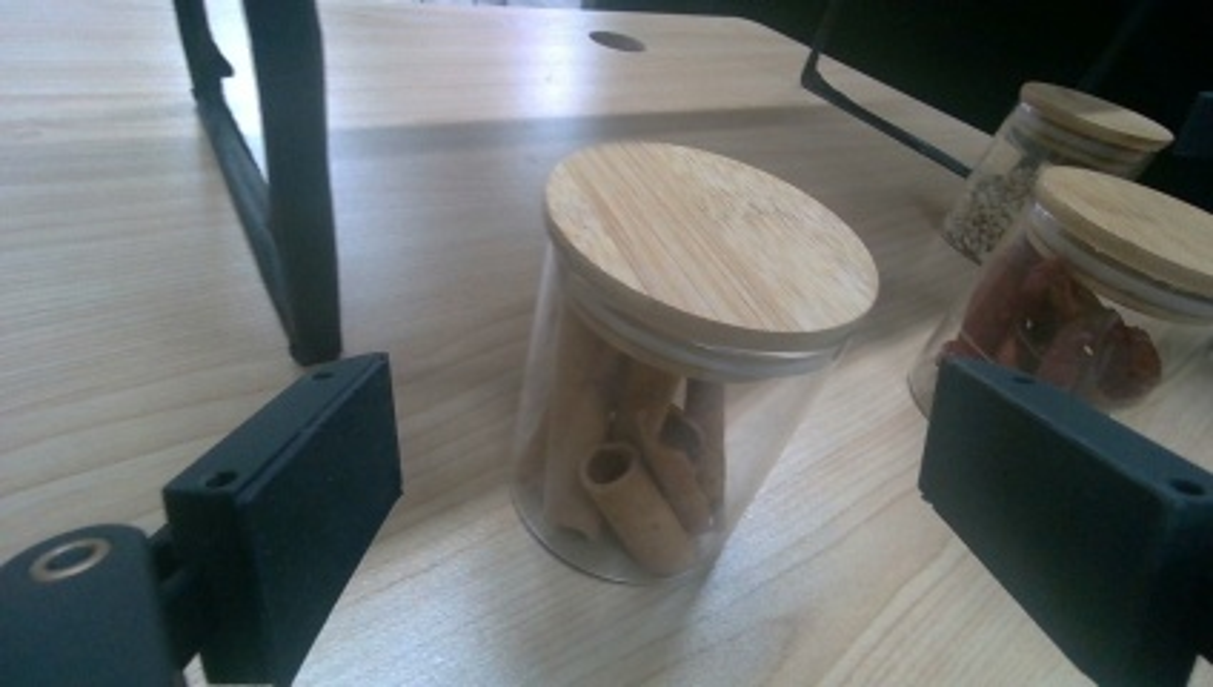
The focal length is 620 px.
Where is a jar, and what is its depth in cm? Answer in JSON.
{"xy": [710, 281], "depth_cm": 10.6}
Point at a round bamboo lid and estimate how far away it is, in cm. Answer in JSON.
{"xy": [1142, 227], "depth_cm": 17.2}
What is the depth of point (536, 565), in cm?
15.1
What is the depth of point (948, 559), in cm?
17.8
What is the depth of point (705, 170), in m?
0.140
